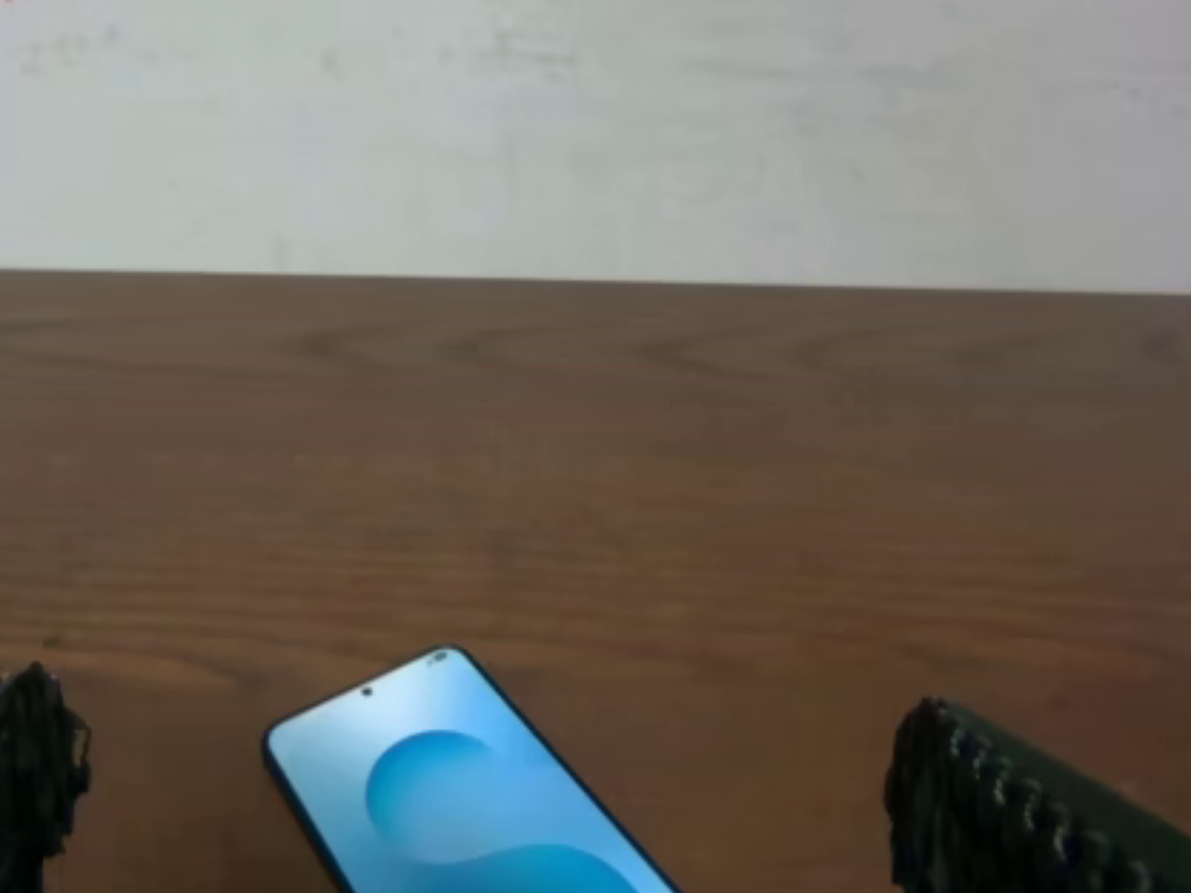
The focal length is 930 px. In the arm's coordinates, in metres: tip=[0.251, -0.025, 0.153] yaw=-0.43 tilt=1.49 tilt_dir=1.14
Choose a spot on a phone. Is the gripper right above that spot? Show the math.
Phone: pixel (468, 840)
Spot straight below the gripper: below the picture
Gap right in the picture ≈ 0.006 m
Gap up in the picture ≈ 0.100 m
Picture right, in the arm's axes = (cos(yaw), sin(yaw)) = (cos(-0.43), sin(-0.43)) = (0.909, -0.417)
Picture up, in the arm's axes = (-sin(yaw), cos(yaw)) = (0.417, 0.909)
Move = gap right × picture right + gap up × picture up = 0.006 × (0.909, -0.417) + 0.100 × (0.417, 0.909) = (0.047, 0.088) m
Goal = tip + move = (0.251, -0.025) + (0.047, 0.088) = (0.298, 0.063) m
Length of the move = √(0.047² + 0.088²) = 0.100 m
Lined up (within 0.02 m)? 0.100 ≥ 0.02, so no
